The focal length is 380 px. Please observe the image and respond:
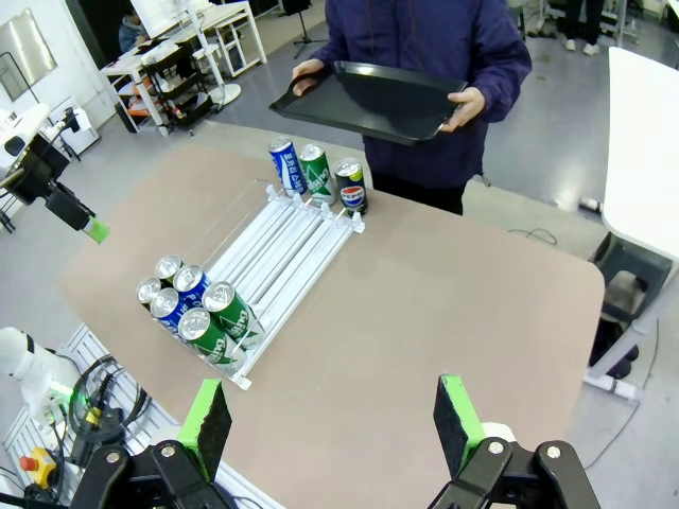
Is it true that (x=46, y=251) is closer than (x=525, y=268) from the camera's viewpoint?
No

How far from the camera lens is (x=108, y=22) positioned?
2949mm

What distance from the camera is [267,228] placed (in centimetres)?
79.4

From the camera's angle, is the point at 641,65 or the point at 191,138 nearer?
the point at 641,65

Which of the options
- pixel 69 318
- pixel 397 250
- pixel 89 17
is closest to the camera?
pixel 397 250

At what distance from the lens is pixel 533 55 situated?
2819 millimetres

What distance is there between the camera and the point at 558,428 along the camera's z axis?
0.460m

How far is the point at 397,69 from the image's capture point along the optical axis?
0.713 m

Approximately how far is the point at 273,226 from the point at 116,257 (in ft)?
1.423

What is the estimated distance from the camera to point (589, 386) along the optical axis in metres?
1.278

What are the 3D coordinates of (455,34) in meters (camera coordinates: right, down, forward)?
(0.223, -0.446, 0.634)

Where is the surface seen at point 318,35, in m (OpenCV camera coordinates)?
(-0.234, -2.473, 3.663)

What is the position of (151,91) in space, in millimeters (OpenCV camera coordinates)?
(-1537, -1405, 2661)

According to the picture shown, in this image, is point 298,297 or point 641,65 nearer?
point 298,297

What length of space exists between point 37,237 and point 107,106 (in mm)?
1753

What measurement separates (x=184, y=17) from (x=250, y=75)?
2.918ft

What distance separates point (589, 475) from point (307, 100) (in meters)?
1.538

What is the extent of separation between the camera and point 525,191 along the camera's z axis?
1.889 meters

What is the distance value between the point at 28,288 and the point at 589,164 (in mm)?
3952

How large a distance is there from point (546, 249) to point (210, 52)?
3036 mm

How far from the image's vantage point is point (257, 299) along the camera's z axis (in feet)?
2.267

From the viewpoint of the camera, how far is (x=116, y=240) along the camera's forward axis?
89.8 centimetres

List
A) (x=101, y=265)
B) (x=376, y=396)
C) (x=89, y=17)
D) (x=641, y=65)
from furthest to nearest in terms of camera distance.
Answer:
(x=89, y=17) > (x=641, y=65) > (x=101, y=265) > (x=376, y=396)
